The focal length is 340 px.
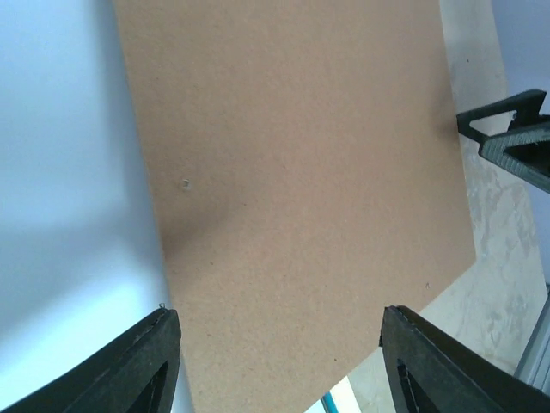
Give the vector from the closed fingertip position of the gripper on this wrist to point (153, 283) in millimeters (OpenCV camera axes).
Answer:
(-52, -3, 42)

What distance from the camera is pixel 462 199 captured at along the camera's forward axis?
1.052ft

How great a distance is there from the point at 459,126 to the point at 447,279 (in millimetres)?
146

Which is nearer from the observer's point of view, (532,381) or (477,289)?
(477,289)

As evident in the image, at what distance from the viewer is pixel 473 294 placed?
1.092 feet

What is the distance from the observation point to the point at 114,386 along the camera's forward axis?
0.213ft

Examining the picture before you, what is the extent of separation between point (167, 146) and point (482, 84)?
391mm

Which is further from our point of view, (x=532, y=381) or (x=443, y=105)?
(x=532, y=381)

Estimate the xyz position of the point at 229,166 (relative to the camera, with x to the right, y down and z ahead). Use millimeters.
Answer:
(-22, -19, 159)

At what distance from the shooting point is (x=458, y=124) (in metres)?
0.320

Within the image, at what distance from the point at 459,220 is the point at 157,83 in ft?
0.944

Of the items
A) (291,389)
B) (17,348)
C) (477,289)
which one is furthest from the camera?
(477,289)

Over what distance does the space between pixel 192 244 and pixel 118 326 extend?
0.042 meters

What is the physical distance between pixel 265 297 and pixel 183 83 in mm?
108

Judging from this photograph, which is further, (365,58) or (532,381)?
(532,381)

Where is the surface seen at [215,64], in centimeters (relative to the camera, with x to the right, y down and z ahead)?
(-2.9, -6.8, 15.9)

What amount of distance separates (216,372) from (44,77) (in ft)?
0.447

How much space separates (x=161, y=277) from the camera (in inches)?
5.51

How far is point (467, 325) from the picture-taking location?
1.056 feet

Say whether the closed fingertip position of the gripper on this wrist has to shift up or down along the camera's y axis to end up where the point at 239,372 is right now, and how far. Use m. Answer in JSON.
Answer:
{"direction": "down", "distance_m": 0.043}

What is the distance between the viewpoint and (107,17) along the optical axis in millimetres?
134

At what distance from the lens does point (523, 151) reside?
256 mm

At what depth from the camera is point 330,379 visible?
0.193 meters

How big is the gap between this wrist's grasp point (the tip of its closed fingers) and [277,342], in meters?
0.083

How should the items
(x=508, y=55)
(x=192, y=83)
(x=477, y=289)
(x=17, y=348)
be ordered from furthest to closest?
(x=508, y=55), (x=477, y=289), (x=192, y=83), (x=17, y=348)

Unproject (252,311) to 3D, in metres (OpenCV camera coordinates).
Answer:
(-0.012, 0.050, 0.162)

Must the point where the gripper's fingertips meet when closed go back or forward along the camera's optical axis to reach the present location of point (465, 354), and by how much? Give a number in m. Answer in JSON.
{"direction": "back", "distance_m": 0.031}
